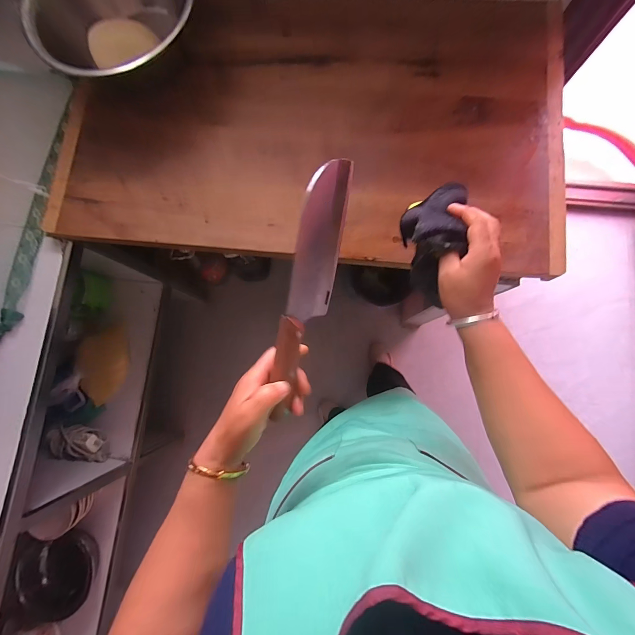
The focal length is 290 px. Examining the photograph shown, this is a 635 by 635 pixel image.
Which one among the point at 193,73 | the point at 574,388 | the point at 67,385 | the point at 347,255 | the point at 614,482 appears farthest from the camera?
the point at 574,388

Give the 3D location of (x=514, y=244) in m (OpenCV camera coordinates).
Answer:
(0.368, -0.137, 0.547)

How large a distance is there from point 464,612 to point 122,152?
84.7 cm

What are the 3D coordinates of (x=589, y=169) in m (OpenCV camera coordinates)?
(1.303, -0.709, 1.404)

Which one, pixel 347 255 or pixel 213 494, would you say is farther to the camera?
pixel 347 255

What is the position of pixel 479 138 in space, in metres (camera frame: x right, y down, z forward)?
(0.317, -0.351, 0.574)

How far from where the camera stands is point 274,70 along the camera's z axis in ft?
2.01

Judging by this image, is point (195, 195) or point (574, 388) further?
point (574, 388)

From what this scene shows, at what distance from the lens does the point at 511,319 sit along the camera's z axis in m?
1.25

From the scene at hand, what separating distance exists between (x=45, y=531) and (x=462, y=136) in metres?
1.27

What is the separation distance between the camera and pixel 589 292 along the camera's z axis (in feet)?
3.98

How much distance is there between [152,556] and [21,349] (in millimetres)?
560

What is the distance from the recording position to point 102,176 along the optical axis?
24.20 inches

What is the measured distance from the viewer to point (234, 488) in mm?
318

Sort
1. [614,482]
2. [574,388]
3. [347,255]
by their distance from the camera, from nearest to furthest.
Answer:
[614,482], [347,255], [574,388]

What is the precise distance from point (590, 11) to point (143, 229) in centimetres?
103.6

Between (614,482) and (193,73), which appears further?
(193,73)

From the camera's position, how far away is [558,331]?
1.24 meters

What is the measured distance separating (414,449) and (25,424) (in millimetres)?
718

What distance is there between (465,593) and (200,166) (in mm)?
701

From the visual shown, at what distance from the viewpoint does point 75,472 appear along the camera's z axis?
0.85 meters

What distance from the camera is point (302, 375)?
336 mm

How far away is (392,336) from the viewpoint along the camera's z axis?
48.48 inches
